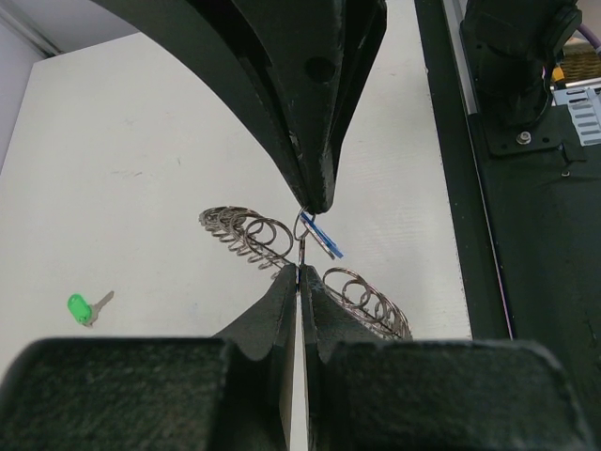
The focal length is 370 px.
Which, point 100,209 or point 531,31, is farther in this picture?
point 100,209

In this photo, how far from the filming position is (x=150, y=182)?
0.524 meters

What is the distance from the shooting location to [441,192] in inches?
16.00

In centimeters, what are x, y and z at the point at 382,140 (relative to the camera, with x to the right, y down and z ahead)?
(9.7, -11.0, 44.7)

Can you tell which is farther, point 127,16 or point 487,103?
point 487,103

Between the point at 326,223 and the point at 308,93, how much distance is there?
0.330 metres

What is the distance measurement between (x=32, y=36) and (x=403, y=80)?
72.5cm

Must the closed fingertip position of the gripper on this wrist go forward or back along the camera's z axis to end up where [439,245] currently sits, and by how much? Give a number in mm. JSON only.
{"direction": "forward", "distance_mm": 239}

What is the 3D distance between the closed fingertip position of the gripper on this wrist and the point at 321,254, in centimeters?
27.2

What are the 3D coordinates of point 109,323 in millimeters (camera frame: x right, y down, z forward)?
(-246, 117, 465)

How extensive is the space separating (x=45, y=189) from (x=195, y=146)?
0.879ft

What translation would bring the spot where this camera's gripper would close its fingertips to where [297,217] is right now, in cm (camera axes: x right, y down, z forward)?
(-0.5, -3.3, 28.6)

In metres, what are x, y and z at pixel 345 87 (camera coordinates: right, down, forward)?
(0.015, -0.050, 0.129)

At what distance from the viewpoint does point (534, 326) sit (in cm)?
33.9

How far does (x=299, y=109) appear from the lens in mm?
109

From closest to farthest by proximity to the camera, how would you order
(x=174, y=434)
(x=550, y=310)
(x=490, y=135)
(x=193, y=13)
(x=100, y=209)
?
(x=174, y=434) → (x=193, y=13) → (x=550, y=310) → (x=490, y=135) → (x=100, y=209)

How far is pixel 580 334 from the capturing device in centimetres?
32.6

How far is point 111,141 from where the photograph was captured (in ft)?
1.888

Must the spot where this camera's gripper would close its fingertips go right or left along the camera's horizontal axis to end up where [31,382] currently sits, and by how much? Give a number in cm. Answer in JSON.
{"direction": "left", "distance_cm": 2.2}

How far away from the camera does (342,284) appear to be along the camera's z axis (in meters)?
0.409

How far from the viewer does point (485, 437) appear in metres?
0.029

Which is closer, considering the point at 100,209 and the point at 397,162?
the point at 397,162

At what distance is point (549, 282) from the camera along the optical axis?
1.136ft

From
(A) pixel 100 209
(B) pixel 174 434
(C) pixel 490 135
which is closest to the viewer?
(B) pixel 174 434

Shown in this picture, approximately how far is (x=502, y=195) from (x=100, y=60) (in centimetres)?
68.8

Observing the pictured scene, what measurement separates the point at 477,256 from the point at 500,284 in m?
0.034

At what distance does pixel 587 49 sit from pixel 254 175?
1.357ft
